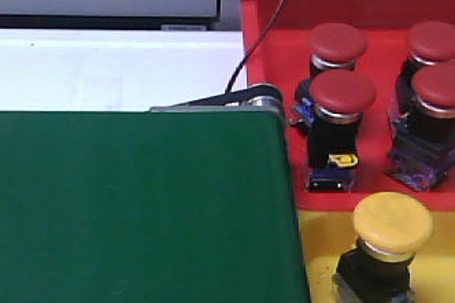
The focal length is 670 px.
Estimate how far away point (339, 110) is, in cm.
38.6
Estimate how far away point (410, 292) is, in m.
0.355
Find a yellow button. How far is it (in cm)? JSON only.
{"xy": [394, 222], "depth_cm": 32.3}
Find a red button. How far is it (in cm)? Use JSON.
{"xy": [436, 41], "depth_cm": 42.5}
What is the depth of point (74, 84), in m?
0.527
